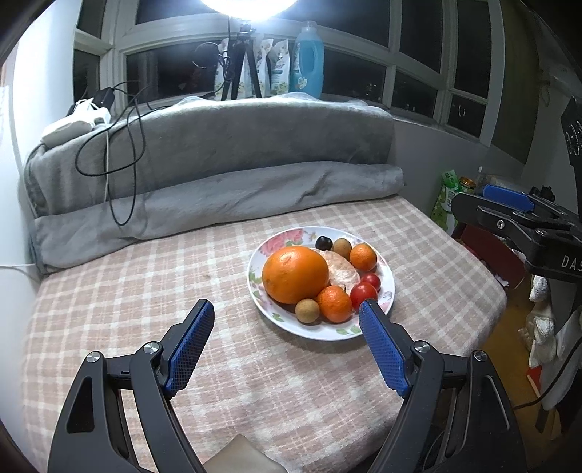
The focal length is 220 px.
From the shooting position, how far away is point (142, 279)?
0.267 meters

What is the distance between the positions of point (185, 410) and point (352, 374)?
168mm

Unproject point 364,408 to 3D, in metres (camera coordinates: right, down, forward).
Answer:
(0.075, 0.160, 0.159)

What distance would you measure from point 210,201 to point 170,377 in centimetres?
32.4

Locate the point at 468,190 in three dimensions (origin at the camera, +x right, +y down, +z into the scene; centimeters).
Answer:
(67.3, -18.8, 60.3)

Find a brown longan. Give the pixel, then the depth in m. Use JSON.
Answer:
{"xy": [307, 311], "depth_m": 0.209}

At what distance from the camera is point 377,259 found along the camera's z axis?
28.2 centimetres

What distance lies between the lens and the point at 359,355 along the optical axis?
20.5cm

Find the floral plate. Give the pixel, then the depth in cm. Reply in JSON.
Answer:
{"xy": [317, 333], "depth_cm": 19.9}

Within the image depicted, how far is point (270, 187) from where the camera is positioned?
397 millimetres

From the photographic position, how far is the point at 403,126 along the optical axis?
0.461m

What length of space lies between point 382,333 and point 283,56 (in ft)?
2.708

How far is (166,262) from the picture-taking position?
0.299 m

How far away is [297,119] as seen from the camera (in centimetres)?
36.8

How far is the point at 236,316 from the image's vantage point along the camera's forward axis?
0.244 m

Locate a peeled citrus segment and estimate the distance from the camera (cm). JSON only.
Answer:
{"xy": [340, 271], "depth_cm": 26.5}

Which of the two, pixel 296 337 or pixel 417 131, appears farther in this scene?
pixel 417 131

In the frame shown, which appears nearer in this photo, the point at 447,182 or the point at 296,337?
the point at 296,337

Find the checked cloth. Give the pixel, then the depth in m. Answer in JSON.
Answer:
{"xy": [146, 284], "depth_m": 0.263}

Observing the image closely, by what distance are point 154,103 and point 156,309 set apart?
102.5 cm

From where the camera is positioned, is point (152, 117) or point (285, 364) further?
point (152, 117)
